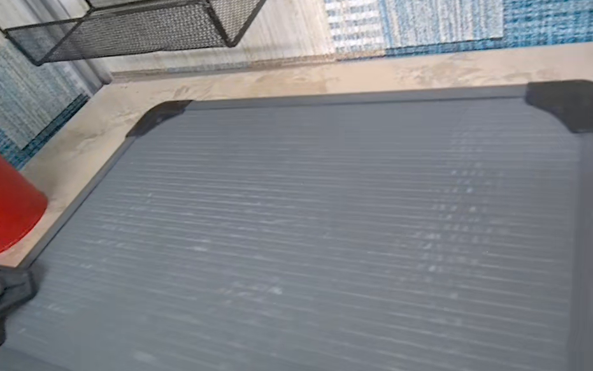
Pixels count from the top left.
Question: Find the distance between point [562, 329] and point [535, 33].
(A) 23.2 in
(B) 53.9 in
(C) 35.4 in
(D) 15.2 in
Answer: (D)

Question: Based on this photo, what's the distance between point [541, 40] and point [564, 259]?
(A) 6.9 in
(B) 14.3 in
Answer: (B)

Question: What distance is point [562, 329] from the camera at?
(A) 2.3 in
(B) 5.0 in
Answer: (B)

